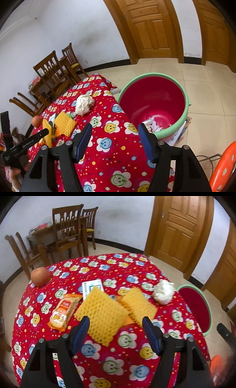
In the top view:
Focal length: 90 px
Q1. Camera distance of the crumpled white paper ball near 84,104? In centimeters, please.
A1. 25.7 cm

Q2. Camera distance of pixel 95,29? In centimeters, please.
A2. 128.0 cm

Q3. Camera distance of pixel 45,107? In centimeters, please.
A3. 109.8 cm

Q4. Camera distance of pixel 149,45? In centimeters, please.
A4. 137.7 cm

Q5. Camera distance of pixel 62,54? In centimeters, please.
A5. 209.4 cm

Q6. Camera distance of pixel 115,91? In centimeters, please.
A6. 59.1 cm

